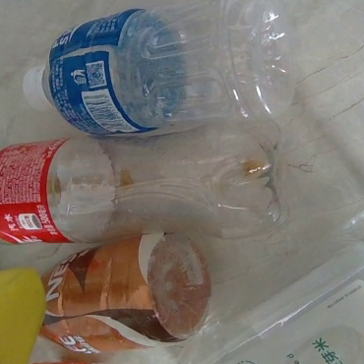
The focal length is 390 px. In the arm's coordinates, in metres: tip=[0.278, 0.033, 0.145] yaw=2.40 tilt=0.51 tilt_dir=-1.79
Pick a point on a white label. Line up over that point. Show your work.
White label: pixel (341, 326)
Where the gripper would land: (297, 195)
Error right in the image ~ 0.025 m
Error up in the image ~ -0.049 m
Image right, in the arm's axes = (cos(yaw), sin(yaw)) = (cos(2.40), sin(2.40)) = (-0.737, 0.675)
Image up, in the arm's axes = (-sin(yaw), cos(yaw)) = (-0.675, -0.737)
Move = error right * image right + error up * image up = 0.025 * (-0.737, 0.675) + (-0.049) * (-0.675, -0.737) = (0.015, 0.053) m
Goal = tip + move = (0.278, 0.033) + (0.015, 0.053) = (0.293, 0.086) m
Length of the move = sqrt(0.015**2 + 0.053**2) = 0.055 m
Already lined up (within 0.02 m)? 0.055 >= 0.02, so no
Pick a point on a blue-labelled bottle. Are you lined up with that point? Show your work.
Blue-labelled bottle: pixel (164, 70)
Where the gripper would land: (297, 195)
Error right in the image ~ -0.051 m
Error up in the image ~ 0.065 m
Image right, in the arm's axes = (cos(yaw), sin(yaw)) = (cos(2.40), sin(2.40)) = (-0.737, 0.675)
Image up, in the arm's axes = (-sin(yaw), cos(yaw)) = (-0.675, -0.737)
Move = error right * image right + error up * image up = -0.051 * (-0.737, 0.675) + 0.065 * (-0.675, -0.737) = (-0.006, -0.082) m
Goal = tip + move = (0.278, 0.033) + (-0.006, -0.082) = (0.272, -0.049) m
Length of the move = sqrt((-0.006)**2 + (-0.082)**2) = 0.082 m
Lined up (within 0.02 m)? 0.082 >= 0.02, so no
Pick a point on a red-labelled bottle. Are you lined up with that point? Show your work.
Red-labelled bottle: pixel (115, 192)
Where the gripper would land: (297, 195)
Error right in the image ~ -0.091 m
Error up in the image ~ 0.005 m
Image right, in the arm's axes = (cos(yaw), sin(yaw)) = (cos(2.40), sin(2.40)) = (-0.737, 0.675)
Image up, in the arm's axes = (-sin(yaw), cos(yaw)) = (-0.675, -0.737)
Move = error right * image right + error up * image up = -0.091 * (-0.737, 0.675) + 0.005 * (-0.675, -0.737) = (0.064, -0.065) m
Goal = tip + move = (0.278, 0.033) + (0.064, -0.065) = (0.342, -0.032) m
Length of the move = sqrt(0.064**2 + (-0.065)**2) = 0.091 m
Lined up (within 0.02 m)? 0.091 >= 0.02, so no
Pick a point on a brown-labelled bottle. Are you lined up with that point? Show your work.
Brown-labelled bottle: pixel (134, 290)
Where the gripper would land: (297, 195)
Error right in the image ~ -0.072 m
Error up in the image ~ -0.040 m
Image right, in the arm's axes = (cos(yaw), sin(yaw)) = (cos(2.40), sin(2.40)) = (-0.737, 0.675)
Image up, in the arm's axes = (-sin(yaw), cos(yaw)) = (-0.675, -0.737)
Move = error right * image right + error up * image up = -0.072 * (-0.737, 0.675) + (-0.040) * (-0.675, -0.737) = (0.080, -0.019) m
Goal = tip + move = (0.278, 0.033) + (0.080, -0.019) = (0.358, 0.014) m
Length of the move = sqrt(0.080**2 + (-0.019)**2) = 0.082 m
Lined up (within 0.02 m)? 0.082 >= 0.02, so no
